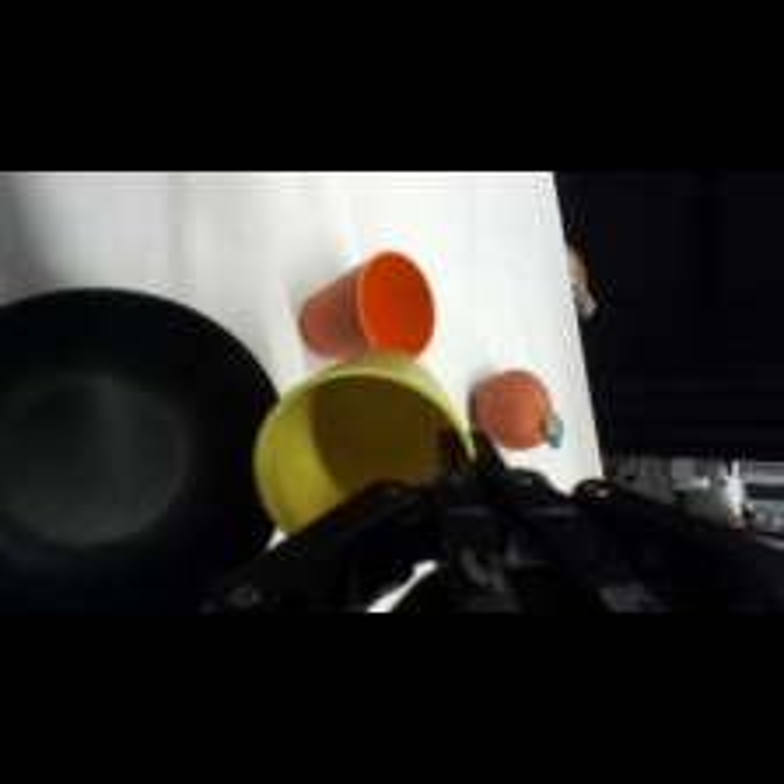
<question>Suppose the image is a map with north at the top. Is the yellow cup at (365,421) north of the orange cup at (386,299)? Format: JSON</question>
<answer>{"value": "no"}</answer>
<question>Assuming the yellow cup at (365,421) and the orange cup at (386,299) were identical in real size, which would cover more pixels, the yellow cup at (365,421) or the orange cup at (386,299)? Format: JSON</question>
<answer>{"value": "the yellow cup"}</answer>
